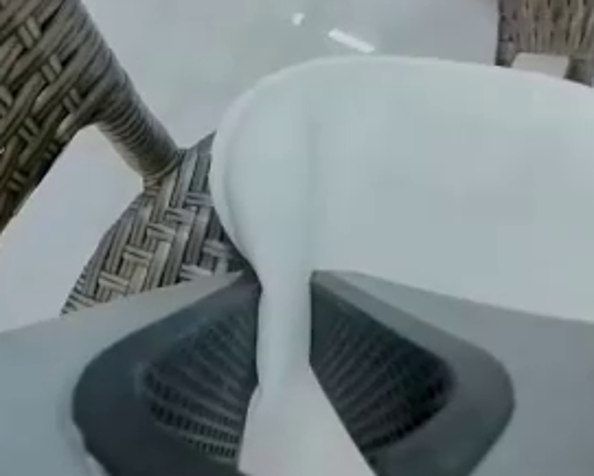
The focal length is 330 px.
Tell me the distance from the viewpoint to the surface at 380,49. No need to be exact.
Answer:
Around 66 cm
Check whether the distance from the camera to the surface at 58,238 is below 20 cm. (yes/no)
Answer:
No
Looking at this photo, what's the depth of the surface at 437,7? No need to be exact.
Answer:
Around 72 cm
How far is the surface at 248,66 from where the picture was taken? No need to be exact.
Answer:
Around 60 cm
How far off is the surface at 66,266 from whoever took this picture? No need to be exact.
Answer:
Around 48 cm
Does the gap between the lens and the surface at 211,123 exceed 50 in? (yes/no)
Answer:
No
